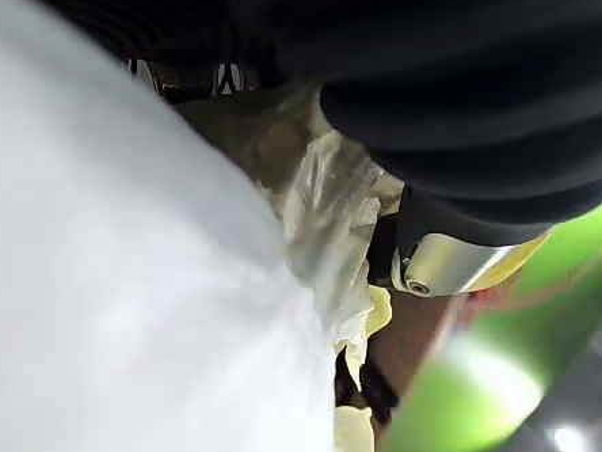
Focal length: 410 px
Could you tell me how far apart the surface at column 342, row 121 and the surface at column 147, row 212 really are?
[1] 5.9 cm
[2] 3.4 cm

[2] 3.4 cm

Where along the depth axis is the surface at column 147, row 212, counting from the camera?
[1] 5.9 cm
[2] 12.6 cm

[1] 5.9 cm

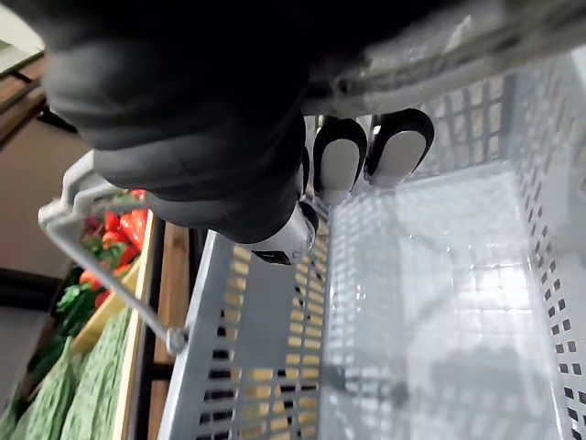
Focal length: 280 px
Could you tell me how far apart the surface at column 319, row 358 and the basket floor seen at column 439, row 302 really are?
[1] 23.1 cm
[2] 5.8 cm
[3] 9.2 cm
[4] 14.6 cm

[4] 14.6 cm

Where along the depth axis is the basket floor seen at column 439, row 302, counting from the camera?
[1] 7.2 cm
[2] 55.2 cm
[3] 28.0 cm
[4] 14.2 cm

[3] 28.0 cm

